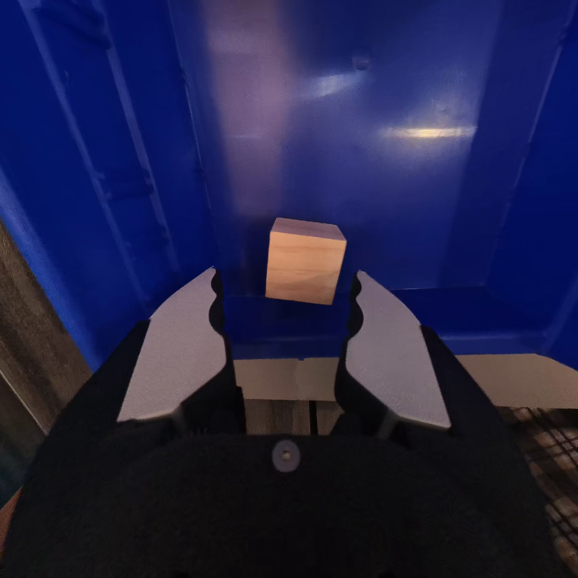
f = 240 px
Relative to the camera, is the surface at (529, 132) farther off than the surface at (0, 232)? Answer yes or no.
no
the depth at the surface at (269, 230), in metres? Digits only.
0.160
Between the surface at (0, 232) and the surface at (23, 339), what's the distance, in metres? Digits only.
0.586
Give me the depth of the surface at (516, 187). Report lengths in metres. Digits only.
0.141
Camera distance of the surface at (510, 151), in metres? Digits only.
0.135
Estimate depth: the surface at (426, 80). Report lengths in metres. Digits only.
0.123
The surface at (23, 339) is how far from the camera, in metres? Digits only.
1.238
What is the distance between the surface at (510, 151) and the surface at (426, 80), measured point to point, in metres? Digits only.
0.062
